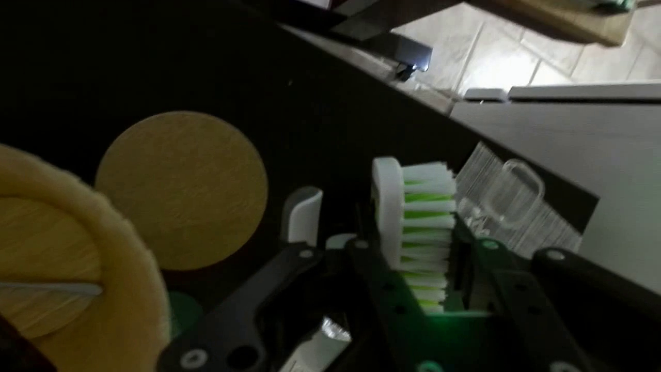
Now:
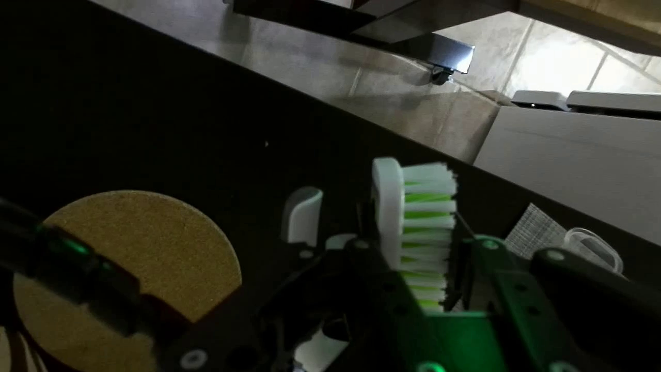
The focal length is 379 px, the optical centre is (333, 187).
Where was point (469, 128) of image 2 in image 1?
hidden
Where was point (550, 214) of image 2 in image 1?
[495, 150]
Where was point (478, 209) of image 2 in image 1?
[443, 143]
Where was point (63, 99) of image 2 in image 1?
[144, 38]
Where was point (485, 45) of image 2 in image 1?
[441, 49]
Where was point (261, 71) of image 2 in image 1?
hidden
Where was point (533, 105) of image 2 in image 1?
[481, 101]
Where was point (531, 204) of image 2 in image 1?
[480, 142]
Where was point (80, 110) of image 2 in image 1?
[156, 47]
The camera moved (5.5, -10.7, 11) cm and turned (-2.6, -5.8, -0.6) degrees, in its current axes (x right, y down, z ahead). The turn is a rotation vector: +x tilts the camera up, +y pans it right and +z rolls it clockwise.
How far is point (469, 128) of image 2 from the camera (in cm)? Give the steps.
In image 1: hidden, so can't triangulate
Depth ≈ 118.7 cm
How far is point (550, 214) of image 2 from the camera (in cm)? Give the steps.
In image 1: (495, 150)
Lens distortion: small
With the camera's turn undone = (495, 150) rotated by (2.6, 5.8, 0.6) degrees = (544, 132)
Parallax in y = 132 - 214 = -82 px
Pixels from centre = 132 - 187 = -55 px
Depth = (focal length * move down - pixels from centre * move ahead) / parallax = (379 * (-10.7) - (-55) * 11) / (-82) = (-4055.3 - (-605)) / (-82) = -3450.3 / (-82) = 42.1 cm
